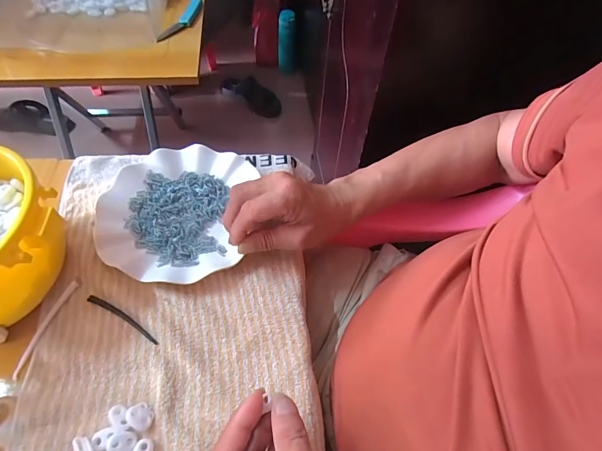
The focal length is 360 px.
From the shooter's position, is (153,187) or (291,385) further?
(153,187)

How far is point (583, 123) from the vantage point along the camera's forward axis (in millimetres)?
247

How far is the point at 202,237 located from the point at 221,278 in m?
0.055

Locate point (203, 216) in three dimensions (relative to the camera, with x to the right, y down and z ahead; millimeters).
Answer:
(-111, -10, 414)

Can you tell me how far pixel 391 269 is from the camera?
43.6cm

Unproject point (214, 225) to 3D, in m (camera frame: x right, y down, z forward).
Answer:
(-0.099, 0.000, 0.413)

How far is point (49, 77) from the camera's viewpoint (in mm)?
569

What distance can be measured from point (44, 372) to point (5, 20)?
649 millimetres

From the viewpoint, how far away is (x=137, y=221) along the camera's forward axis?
15.97 inches

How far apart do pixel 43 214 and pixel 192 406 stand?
0.692ft

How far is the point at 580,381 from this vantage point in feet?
0.630

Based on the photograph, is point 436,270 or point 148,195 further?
point 148,195

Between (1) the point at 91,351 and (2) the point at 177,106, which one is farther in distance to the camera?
(2) the point at 177,106

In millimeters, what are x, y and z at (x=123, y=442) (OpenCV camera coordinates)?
(-144, 176, 293)

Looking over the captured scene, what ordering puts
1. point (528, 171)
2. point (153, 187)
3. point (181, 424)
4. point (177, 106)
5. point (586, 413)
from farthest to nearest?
point (177, 106) → point (153, 187) → point (528, 171) → point (181, 424) → point (586, 413)

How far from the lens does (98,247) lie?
0.370 meters

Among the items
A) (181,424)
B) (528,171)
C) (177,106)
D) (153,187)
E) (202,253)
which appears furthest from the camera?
(177,106)

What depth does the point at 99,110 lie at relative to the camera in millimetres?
1142

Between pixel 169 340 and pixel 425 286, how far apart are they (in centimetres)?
23.9

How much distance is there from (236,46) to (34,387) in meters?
1.455

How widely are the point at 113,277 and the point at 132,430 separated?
0.149m

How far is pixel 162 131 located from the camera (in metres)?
1.180

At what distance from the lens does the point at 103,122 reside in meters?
1.185
